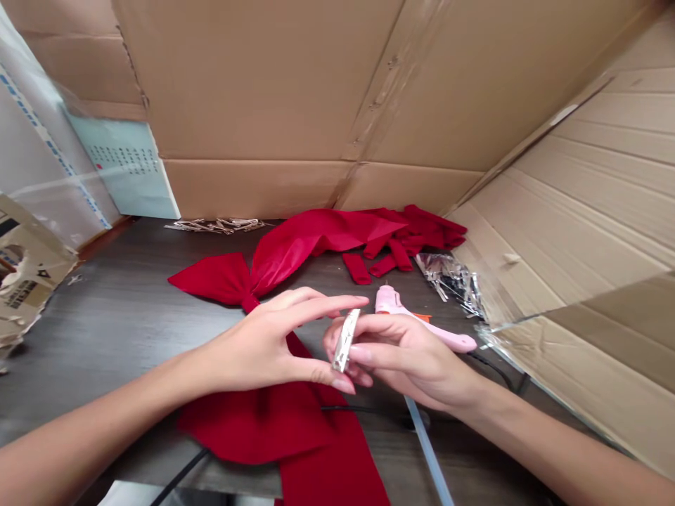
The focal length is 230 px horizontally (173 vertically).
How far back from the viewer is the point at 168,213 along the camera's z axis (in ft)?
1.336

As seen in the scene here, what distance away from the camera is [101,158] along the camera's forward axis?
0.299 m

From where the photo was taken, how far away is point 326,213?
1.461ft

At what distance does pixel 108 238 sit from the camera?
334mm

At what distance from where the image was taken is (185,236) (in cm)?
38.0

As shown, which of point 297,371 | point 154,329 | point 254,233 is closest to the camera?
point 297,371

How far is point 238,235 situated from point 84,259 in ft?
0.911

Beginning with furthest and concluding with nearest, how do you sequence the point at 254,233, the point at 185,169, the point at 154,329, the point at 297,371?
1. the point at 254,233
2. the point at 185,169
3. the point at 154,329
4. the point at 297,371

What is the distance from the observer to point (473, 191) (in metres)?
0.581

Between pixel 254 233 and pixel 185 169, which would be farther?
pixel 254 233

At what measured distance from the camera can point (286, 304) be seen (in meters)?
0.182

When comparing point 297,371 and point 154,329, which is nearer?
point 297,371

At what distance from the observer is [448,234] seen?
54.0cm

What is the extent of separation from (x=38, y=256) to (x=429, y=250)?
2.275ft

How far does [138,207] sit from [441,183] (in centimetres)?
64.0

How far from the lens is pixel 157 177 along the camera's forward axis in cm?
34.1

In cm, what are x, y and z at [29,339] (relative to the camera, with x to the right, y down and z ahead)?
(-34.4, 13.3, 16.0)

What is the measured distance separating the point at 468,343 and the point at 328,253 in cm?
25.1

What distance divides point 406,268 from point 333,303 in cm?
31.1

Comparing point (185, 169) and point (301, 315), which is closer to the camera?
point (301, 315)

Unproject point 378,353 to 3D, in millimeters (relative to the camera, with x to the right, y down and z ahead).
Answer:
(26, 94, 178)

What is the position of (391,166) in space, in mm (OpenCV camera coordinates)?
(96, -222, 505)

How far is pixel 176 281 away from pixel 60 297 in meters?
0.156
